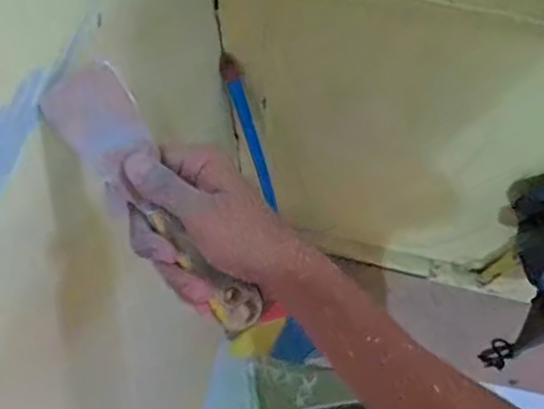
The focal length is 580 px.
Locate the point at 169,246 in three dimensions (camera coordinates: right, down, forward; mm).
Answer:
(-63, 25, 358)

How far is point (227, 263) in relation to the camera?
0.354 metres

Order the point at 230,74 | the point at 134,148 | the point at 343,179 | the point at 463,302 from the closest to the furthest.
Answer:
1. the point at 134,148
2. the point at 230,74
3. the point at 343,179
4. the point at 463,302

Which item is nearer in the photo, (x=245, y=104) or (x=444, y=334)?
(x=245, y=104)

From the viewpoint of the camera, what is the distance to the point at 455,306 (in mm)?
1467

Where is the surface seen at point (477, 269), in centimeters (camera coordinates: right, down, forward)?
(52.2, 16.3, 147.9)

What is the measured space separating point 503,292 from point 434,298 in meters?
0.179

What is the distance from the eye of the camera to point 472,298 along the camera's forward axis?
1475 mm

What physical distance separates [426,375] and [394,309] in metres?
1.141

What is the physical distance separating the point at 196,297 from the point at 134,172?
8.5 cm

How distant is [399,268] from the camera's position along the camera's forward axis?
1.553 meters

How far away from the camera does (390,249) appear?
1.527 m

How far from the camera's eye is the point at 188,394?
57.74 inches

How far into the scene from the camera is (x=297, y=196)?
1.428 metres

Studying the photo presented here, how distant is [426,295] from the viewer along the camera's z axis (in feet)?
4.813

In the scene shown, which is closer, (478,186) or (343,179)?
(478,186)

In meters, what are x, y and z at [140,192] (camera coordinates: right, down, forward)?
(-0.080, -0.008, 0.353)

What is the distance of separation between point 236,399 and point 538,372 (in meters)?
0.848

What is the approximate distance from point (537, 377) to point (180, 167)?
1.591 metres

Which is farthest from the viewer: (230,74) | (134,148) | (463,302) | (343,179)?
(463,302)

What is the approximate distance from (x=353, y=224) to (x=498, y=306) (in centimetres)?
42.4

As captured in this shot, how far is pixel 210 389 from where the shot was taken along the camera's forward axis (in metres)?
1.478

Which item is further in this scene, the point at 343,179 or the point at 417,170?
the point at 343,179
